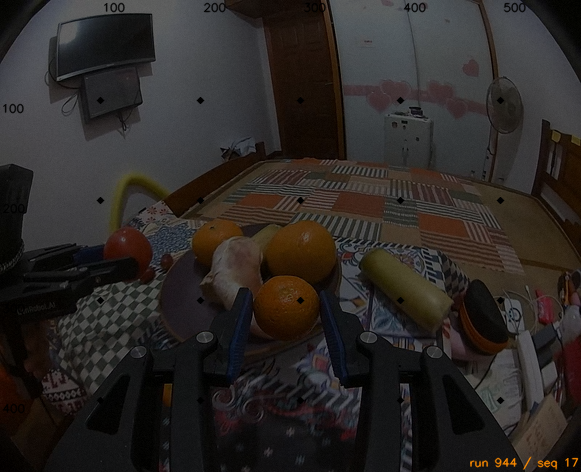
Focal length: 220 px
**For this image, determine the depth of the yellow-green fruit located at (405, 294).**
6.9 inches

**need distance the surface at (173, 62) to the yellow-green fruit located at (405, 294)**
77.3 inches

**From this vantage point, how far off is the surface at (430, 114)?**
54.5 inches

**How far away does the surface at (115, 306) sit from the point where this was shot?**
9.2 inches

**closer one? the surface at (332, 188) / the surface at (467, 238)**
the surface at (467, 238)

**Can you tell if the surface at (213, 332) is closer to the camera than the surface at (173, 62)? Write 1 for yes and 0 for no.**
1

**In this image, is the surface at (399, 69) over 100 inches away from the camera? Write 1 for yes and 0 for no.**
0

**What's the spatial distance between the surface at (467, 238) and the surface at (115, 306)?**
33.9 inches

